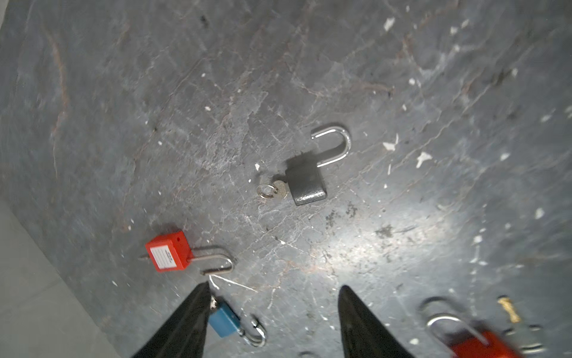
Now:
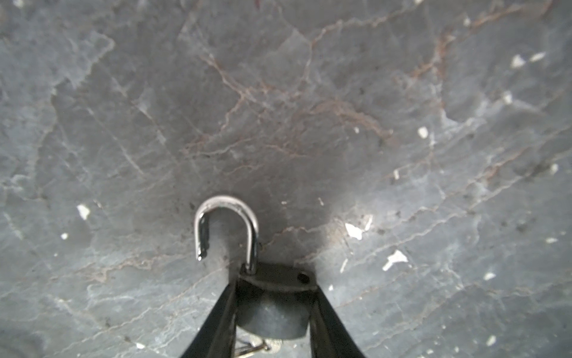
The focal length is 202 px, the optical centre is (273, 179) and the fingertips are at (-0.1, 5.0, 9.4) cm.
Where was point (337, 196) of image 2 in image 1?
[373, 128]
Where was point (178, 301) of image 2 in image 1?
[300, 209]
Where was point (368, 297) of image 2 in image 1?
[413, 189]
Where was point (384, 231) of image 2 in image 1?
[409, 142]
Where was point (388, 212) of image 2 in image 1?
[407, 129]
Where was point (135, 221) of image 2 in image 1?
[278, 166]
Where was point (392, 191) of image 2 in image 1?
[405, 117]
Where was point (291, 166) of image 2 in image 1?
[345, 119]
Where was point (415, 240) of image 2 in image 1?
[432, 142]
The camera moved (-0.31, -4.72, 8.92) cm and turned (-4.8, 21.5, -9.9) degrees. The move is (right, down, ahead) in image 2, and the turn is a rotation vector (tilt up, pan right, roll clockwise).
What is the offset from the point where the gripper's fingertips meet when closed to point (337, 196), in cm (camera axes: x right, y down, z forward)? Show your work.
Same point in image 1: (373, 128)
Lens distortion: small, but non-square pixels can throw off triangulation
Depth ≈ 7.9 cm
Right of the camera = (x − centre x) × depth / focal length = (337 − 273) × 7.9 / 202 = 2.5 cm
Down from the camera = (y − centre y) × depth / focal length = (196 − 179) × 7.9 / 202 = 0.7 cm
From the fingertips = (right, down, depth) − fingertips = (2.5, 0.7, 7.9) − (-0.1, 5.0, 9.4) = (2.6, -4.3, -1.5) cm
If I closed now, would that point be between the fingertips? no
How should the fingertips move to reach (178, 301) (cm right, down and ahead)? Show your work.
Same point in image 1: (300, 209)
Lens distortion: small
With the camera's turn undone = (300, 209) rotated by (4.8, -21.5, 9.9) degrees = (219, 190)
Disparity in y = 190 − 301 = -111 px
Pixels from centre = 190 − 179 = 11 px
Depth = (focal length × move down − pixels from centre × move ahead) / disparity = (202 × (-4.72) − 11 × 8.92) / (-111) = (-953.44 − 98.12) / (-111) = -1051.56 / (-111) = 9.5 cm
Right of the camera ≈ -4.5 cm
Down from the camera ≈ 5.4 cm
From the fingertips = (right, down, depth) − fingertips = (-4.5, 5.4, 9.5) − (-0.1, 5.0, 9.4) = (-4.4, 0.4, 0.1) cm
If I closed now, would that point be between the fingertips? maybe
